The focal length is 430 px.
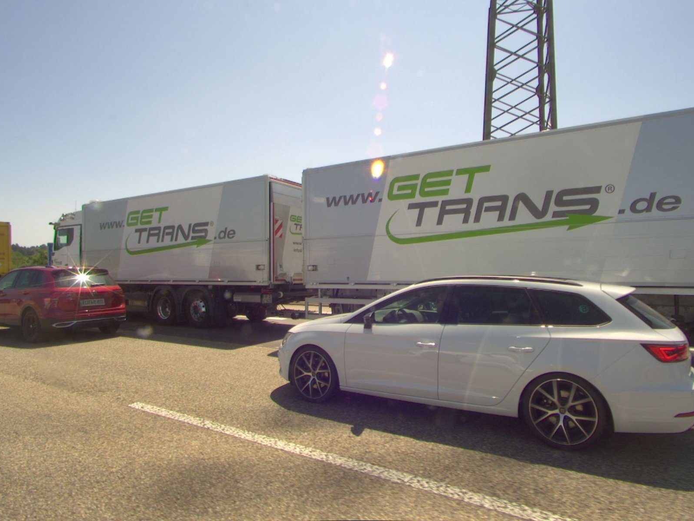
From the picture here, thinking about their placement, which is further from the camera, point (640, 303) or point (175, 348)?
point (175, 348)

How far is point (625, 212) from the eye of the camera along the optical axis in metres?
6.17

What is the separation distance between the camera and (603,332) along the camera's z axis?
11.4ft

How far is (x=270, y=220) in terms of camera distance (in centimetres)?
989

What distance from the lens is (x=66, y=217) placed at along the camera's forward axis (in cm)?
1522

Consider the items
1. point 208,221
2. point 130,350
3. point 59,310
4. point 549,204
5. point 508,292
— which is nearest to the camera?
point 508,292

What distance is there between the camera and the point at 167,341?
9.25 metres

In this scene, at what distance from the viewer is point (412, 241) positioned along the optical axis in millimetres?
7992

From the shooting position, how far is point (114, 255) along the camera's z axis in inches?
525

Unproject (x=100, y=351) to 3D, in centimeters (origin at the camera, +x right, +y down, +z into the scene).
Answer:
(-469, 166, 821)

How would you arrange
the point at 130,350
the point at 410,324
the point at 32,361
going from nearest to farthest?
the point at 410,324
the point at 32,361
the point at 130,350

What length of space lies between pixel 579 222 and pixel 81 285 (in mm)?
9931

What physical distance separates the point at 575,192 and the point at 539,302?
3.56 meters

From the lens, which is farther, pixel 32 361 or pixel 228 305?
pixel 228 305

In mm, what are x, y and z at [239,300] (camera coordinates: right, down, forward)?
(-2715, 970, 10842)

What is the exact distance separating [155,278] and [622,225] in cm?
1124

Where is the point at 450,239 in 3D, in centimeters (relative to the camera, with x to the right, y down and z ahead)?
(186, -37, 761)

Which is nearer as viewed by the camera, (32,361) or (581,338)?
(581,338)

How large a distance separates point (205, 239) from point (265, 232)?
2.14m

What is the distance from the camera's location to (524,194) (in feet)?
22.7

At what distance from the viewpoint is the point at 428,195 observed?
7847mm

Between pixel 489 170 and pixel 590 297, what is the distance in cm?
402

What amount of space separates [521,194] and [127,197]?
11089 mm
